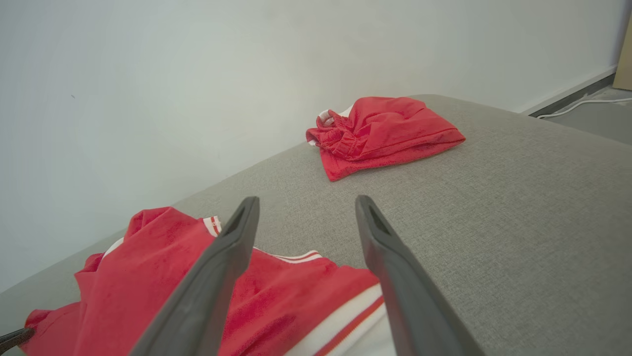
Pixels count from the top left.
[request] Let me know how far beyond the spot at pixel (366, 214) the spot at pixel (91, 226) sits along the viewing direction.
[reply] About 18.5 inches.
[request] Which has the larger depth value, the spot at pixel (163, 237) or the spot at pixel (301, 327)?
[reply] The spot at pixel (163, 237).
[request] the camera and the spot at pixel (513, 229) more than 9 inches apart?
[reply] No.
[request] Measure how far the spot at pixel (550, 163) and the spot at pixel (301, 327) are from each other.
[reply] About 9.4 inches.
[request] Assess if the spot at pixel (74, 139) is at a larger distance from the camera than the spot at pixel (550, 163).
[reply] Yes.
